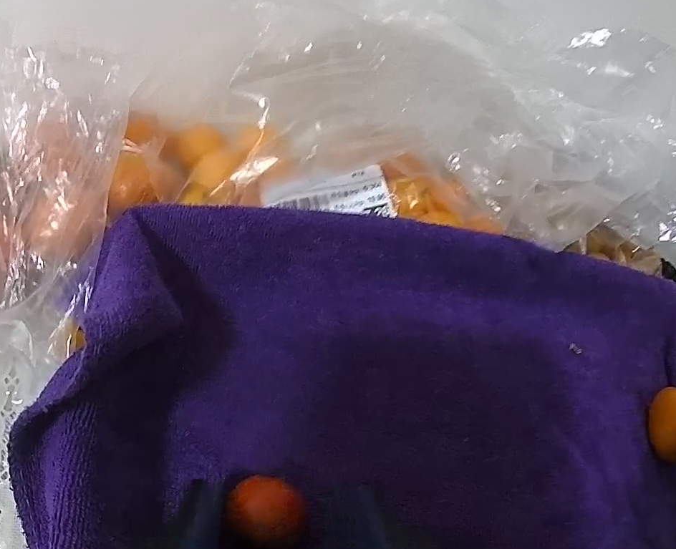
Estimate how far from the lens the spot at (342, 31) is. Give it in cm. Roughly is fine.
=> 19 centimetres
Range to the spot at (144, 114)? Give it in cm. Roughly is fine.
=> 21 centimetres
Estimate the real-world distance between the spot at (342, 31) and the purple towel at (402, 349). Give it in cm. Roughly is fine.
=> 15 centimetres
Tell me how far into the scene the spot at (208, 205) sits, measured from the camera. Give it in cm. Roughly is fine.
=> 17 centimetres
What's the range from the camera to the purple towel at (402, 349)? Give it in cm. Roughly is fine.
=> 18 centimetres
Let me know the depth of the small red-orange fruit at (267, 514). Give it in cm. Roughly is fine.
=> 10 centimetres
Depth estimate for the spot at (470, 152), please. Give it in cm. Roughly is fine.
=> 22 centimetres
